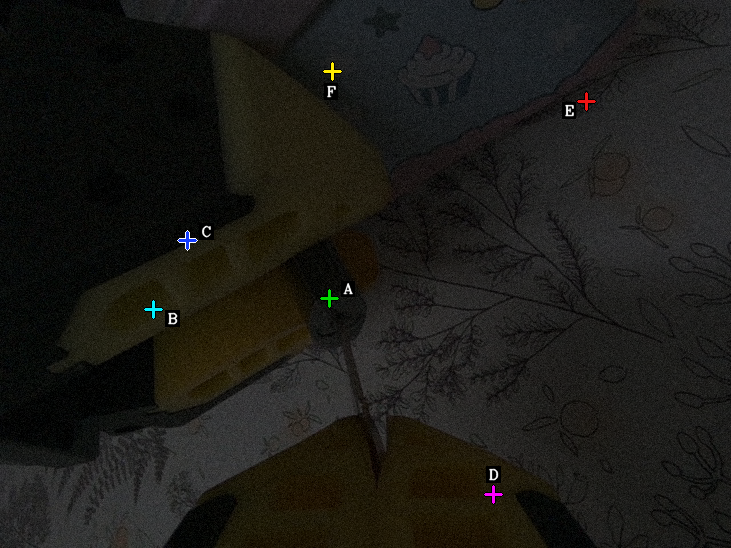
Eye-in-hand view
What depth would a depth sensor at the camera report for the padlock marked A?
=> Roughly 8.4 centimeters
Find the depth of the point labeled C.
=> Roughly 6.2 centimeters
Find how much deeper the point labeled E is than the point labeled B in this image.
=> Roughly 6.4 centimeters
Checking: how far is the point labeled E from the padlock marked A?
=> Roughly 10.6 centimeters
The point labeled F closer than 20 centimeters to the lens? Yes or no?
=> Yes
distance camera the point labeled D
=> Roughly 6.3 centimeters
